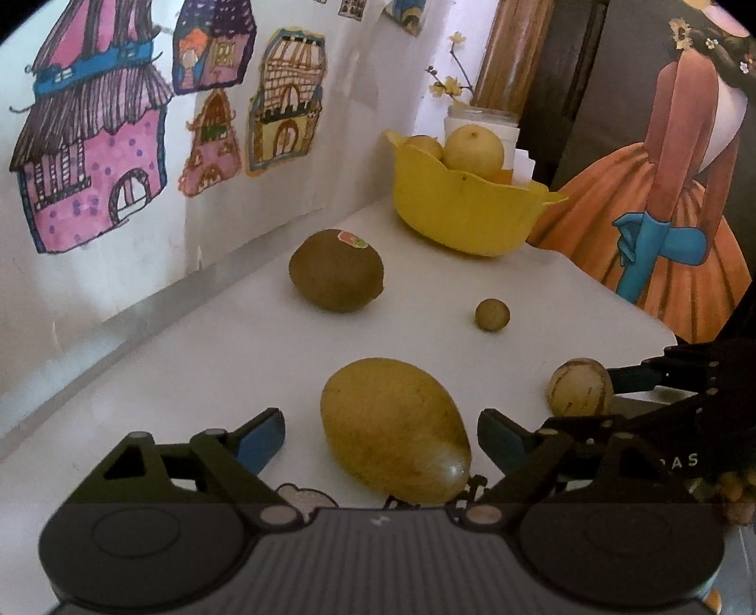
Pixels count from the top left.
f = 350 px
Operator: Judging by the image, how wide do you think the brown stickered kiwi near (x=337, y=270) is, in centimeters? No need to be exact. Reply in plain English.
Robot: The width of the brown stickered kiwi near (x=337, y=270) is 6cm.
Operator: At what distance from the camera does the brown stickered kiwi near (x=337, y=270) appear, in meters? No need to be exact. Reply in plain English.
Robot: The brown stickered kiwi near (x=337, y=270) sits 0.22m from the camera.
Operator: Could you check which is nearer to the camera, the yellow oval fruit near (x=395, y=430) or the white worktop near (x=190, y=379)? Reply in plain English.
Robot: Comparing the yellow oval fruit near (x=395, y=430) and the white worktop near (x=190, y=379), the smaller distance from the camera belongs to the yellow oval fruit.
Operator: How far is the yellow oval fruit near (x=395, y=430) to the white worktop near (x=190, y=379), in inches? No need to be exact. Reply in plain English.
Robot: The segment joining the yellow oval fruit near (x=395, y=430) and the white worktop near (x=190, y=379) has a length of 5in.
